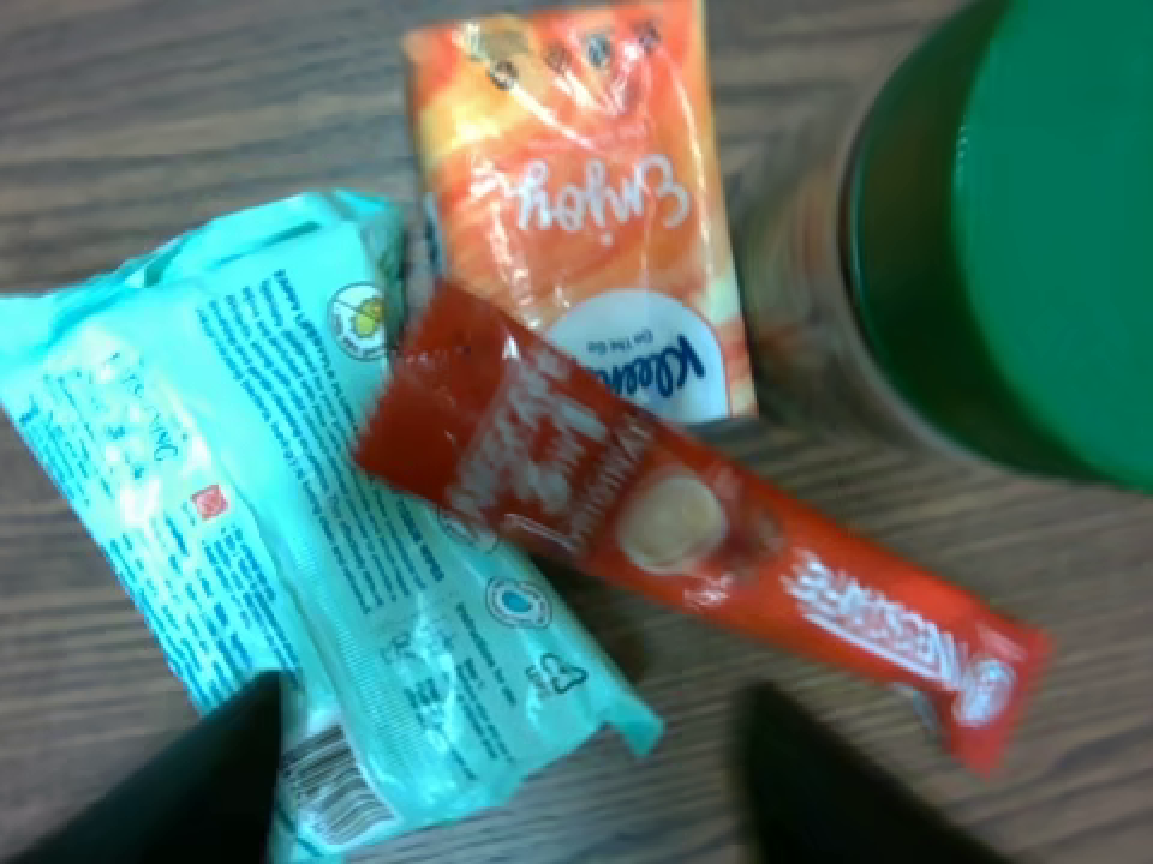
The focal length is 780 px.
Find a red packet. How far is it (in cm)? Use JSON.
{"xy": [498, 433], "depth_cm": 12.2}
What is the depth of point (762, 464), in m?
0.165
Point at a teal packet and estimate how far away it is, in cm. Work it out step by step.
Location: (183, 373)
Edges: (166, 246), (459, 816)
Apparent size = √((459 - 166)² + (816 - 246)²) = 641 px
True size ≈ 11.7 cm
Depth = focal length · true size / apparent size = 780 · 11.7 / 641 = 14.2 cm
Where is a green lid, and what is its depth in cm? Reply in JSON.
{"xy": [1074, 178], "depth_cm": 8.3}
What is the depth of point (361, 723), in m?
0.142
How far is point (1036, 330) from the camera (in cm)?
8.4
